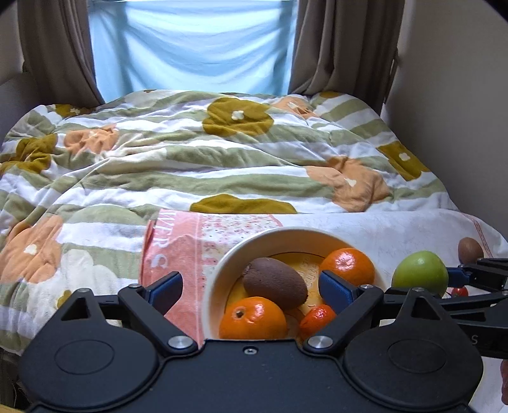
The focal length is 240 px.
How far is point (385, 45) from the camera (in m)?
0.907
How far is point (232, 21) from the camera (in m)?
0.950
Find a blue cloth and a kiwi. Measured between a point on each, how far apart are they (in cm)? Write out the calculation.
Blue cloth: pixel (196, 45), depth ≈ 102.8 cm
Kiwi: pixel (270, 278), depth ≈ 21.4 cm
Gap in the image plane ≈ 107.8 cm
Depth gap = 102.8 - 21.4 = 81.4 cm
Straight-line distance = √(gap in the image plane² + depth gap²) = √(107.8² + 81.4²) = 135.1 cm
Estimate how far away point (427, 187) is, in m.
0.671
